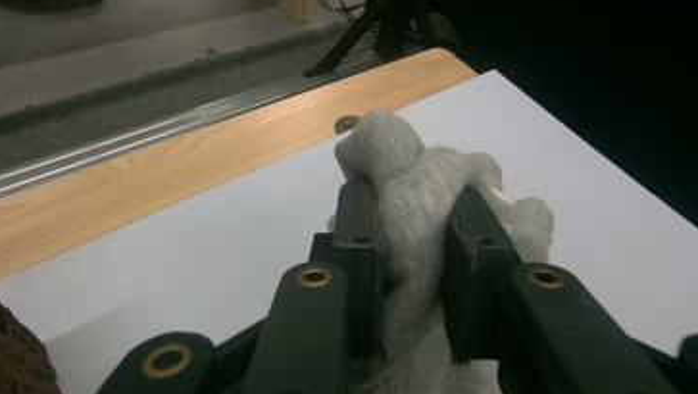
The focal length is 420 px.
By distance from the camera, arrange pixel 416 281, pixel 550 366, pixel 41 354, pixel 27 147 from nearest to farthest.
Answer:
pixel 550 366
pixel 416 281
pixel 41 354
pixel 27 147

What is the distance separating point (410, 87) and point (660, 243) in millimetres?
362

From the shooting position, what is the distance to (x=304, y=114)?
0.522 m

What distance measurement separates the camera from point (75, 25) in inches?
59.32

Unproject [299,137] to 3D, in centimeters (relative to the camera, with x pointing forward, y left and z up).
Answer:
(49.7, 5.9, 7.1)

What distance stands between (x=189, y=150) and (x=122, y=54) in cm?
123.9

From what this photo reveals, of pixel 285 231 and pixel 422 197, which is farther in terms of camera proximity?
pixel 285 231

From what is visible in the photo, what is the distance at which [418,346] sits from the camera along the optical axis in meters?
0.098

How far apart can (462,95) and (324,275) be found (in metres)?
0.534

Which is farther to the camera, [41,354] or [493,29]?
[493,29]

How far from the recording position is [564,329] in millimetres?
58

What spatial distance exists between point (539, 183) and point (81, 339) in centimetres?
46.5

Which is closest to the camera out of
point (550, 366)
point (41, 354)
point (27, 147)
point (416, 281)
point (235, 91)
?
point (550, 366)

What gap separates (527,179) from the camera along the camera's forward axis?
0.481 metres

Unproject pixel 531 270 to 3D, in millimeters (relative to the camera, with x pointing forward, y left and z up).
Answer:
(72, -32, -13)

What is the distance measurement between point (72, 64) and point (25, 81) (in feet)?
0.456

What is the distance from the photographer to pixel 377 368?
0.311 feet

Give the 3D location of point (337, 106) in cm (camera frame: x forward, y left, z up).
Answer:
(54.0, 1.4, 11.7)

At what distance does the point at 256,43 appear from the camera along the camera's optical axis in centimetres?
159.6

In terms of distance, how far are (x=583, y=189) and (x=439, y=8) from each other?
121.5cm

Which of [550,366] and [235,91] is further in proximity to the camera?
[235,91]

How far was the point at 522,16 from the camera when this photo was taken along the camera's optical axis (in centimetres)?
119.9

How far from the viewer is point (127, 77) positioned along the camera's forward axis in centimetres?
138.8
